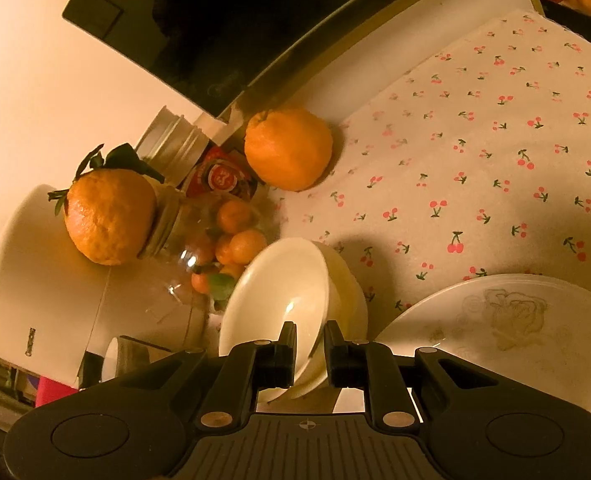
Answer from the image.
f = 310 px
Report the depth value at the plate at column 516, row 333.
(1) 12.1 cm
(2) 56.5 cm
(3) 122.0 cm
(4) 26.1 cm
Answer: 1
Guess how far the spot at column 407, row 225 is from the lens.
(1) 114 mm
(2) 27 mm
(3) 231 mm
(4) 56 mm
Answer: 3
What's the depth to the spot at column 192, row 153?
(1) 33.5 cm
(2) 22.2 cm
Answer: 1
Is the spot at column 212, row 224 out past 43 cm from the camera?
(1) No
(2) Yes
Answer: 1
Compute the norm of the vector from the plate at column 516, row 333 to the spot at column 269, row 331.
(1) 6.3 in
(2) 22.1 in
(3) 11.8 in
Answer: 1
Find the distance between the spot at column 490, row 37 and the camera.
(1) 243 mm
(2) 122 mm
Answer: 1
